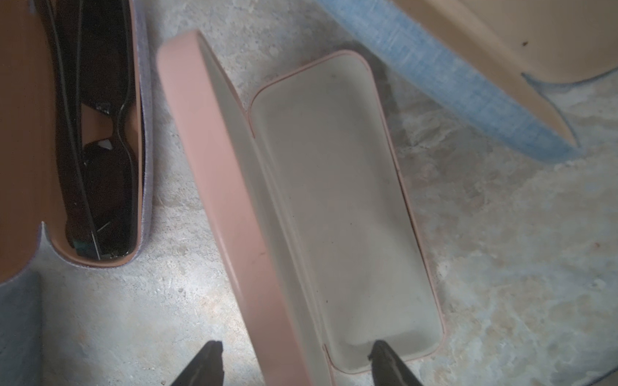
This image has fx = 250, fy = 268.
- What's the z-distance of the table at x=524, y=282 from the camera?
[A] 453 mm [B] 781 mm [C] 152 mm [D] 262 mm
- [C] 152 mm
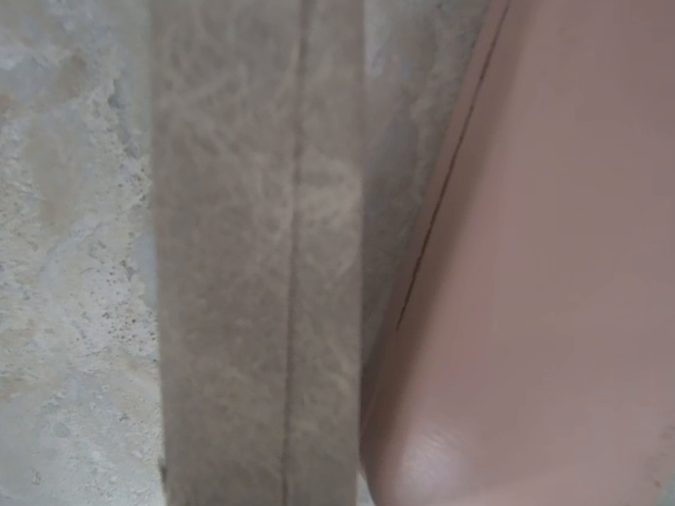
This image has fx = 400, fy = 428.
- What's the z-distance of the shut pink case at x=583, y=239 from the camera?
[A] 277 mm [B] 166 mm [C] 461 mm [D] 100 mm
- [D] 100 mm
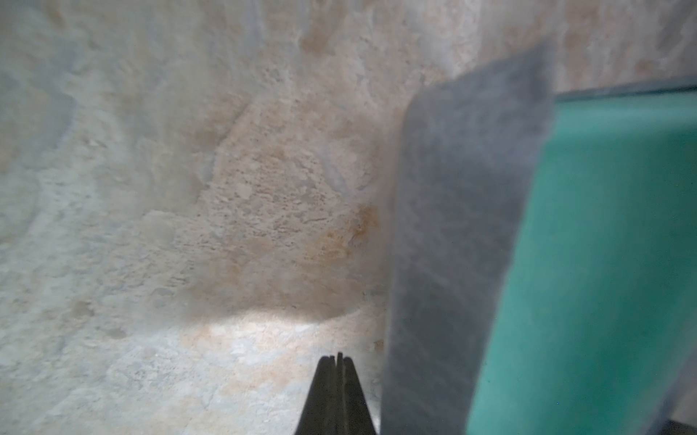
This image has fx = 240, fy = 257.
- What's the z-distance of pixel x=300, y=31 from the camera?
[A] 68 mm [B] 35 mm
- [A] 68 mm
